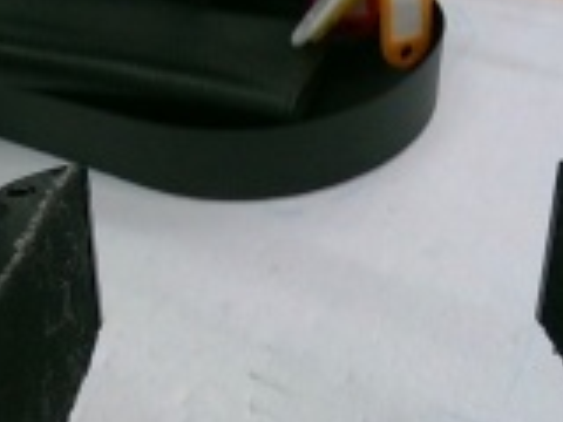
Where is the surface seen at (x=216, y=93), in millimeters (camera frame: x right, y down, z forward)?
(-22, -39, 260)

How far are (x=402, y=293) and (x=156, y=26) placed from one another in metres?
0.21

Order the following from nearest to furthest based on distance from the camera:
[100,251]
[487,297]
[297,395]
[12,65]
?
[297,395]
[487,297]
[100,251]
[12,65]

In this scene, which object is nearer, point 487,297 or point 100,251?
point 487,297

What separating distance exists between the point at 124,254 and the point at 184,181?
0.114 feet

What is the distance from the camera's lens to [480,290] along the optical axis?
0.23 metres

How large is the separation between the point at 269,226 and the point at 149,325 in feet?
0.18

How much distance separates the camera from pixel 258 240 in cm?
25.3

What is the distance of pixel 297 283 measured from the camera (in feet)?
0.78

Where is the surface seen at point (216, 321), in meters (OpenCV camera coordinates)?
(-0.019, 0.033, 0.226)

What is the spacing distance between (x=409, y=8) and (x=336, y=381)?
0.523ft

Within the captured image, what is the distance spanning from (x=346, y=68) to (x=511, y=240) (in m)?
0.12

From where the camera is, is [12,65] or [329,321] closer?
[329,321]

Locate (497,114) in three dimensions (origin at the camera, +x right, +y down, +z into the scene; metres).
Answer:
(0.085, -0.037, 0.305)

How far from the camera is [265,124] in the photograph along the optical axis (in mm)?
260

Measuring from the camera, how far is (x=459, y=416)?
0.645ft

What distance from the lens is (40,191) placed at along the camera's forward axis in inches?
3.82

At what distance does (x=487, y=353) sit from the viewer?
21.2 cm

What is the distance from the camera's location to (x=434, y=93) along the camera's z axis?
29.8 cm

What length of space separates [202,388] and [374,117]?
0.367 feet

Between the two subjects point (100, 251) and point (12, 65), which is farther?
point (12, 65)

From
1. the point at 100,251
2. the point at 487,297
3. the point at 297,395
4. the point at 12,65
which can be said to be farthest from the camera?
the point at 12,65

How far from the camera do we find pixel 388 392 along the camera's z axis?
0.668 feet
